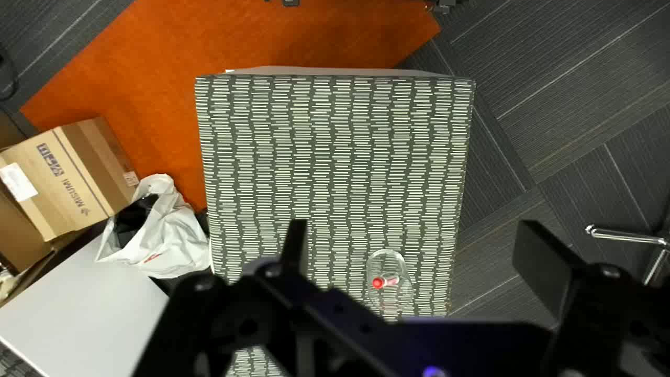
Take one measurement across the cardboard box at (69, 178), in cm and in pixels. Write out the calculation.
Physical size: about 28.3 cm
Opposite edges: (46, 131), (91, 224)
Size in the image = sqrt((91 - 46)^2 + (224 - 131)^2) = 103 px
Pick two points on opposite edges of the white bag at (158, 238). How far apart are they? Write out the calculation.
Physical size: about 33.1 cm
Opposite edges: (148, 275), (173, 184)
Size in the image = sqrt((173 - 148)^2 + (275 - 184)^2) = 94 px
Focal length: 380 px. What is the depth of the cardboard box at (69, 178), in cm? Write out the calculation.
Distance = focal length * physical size / size in the image = 380 * 28.3 / 103 = 104.4 cm
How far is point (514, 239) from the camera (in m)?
1.374
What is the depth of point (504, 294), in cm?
144.4
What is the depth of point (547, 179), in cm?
130.2
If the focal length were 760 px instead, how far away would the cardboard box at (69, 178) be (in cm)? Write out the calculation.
Distance = focal length * physical size / size in the image = 760 * 28.3 / 103 = 208.8 cm
